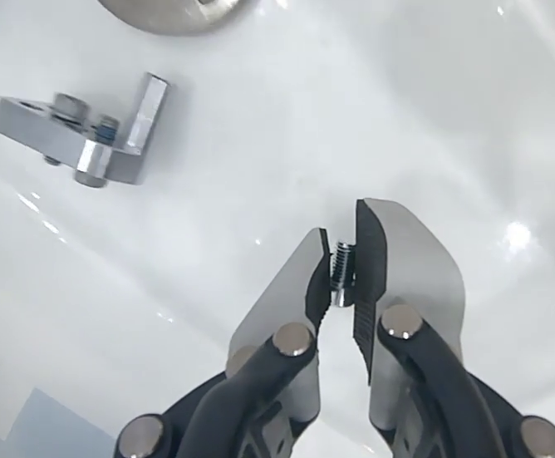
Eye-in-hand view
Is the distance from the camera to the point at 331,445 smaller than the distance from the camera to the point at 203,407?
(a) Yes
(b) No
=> b
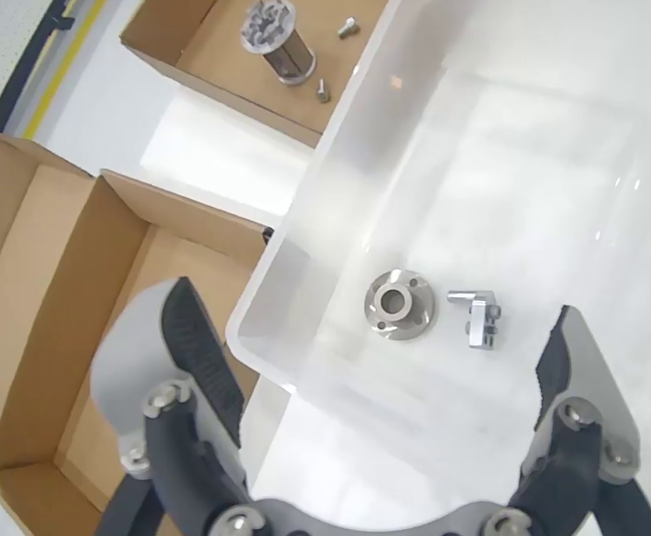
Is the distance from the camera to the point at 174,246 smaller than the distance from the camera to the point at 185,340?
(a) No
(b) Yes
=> a
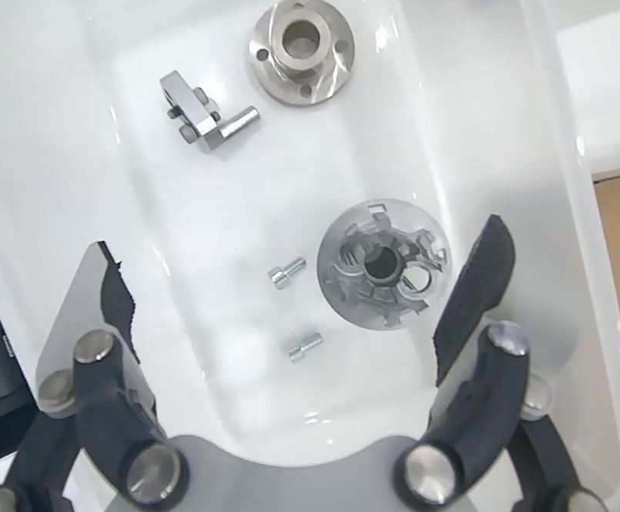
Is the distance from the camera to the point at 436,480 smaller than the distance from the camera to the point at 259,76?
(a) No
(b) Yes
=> b
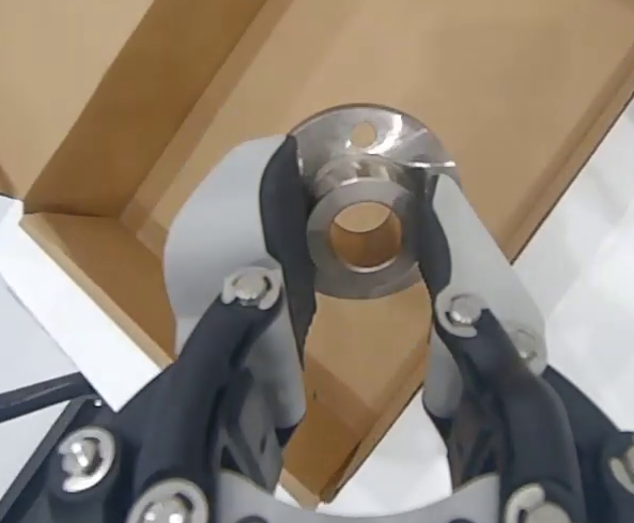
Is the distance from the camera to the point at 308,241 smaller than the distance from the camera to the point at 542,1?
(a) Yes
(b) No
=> a
